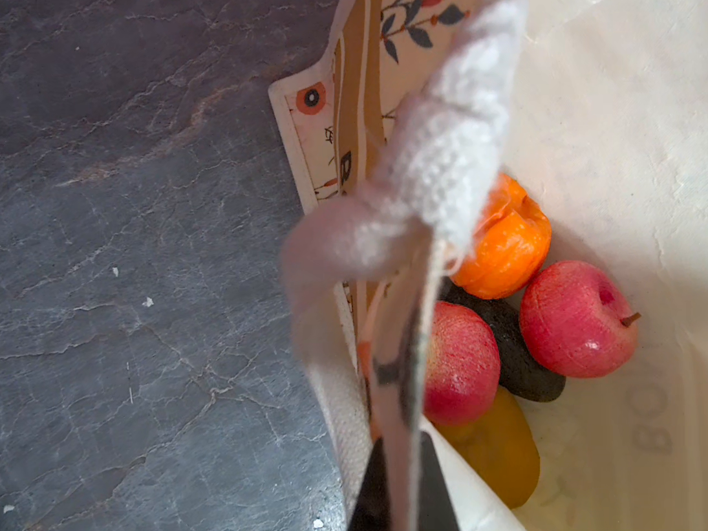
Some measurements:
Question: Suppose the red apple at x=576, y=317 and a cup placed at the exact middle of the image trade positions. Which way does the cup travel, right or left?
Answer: right

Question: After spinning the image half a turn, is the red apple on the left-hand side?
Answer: yes

